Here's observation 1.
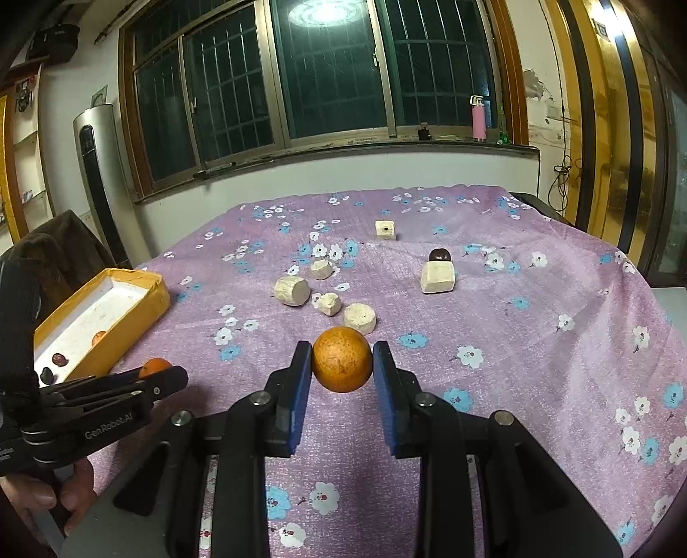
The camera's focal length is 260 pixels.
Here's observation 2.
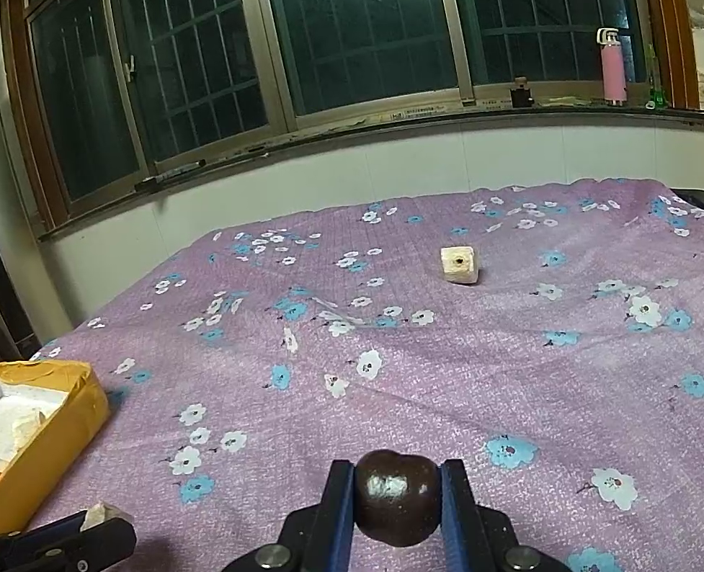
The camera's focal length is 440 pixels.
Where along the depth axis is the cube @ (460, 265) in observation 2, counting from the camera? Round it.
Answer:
About 37 centimeters
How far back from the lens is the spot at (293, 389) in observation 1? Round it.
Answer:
About 8 centimeters
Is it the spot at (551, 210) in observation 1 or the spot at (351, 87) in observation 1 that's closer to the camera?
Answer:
The spot at (551, 210) in observation 1
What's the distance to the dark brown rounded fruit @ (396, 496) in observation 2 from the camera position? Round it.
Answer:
About 10 centimeters
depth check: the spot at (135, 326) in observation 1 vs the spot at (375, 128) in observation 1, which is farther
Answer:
The spot at (375, 128) in observation 1
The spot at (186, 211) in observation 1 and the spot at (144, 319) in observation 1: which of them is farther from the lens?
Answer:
The spot at (186, 211) in observation 1
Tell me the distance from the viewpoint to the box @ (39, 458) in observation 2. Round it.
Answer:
About 23 centimeters
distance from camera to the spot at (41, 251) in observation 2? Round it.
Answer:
About 180 centimeters
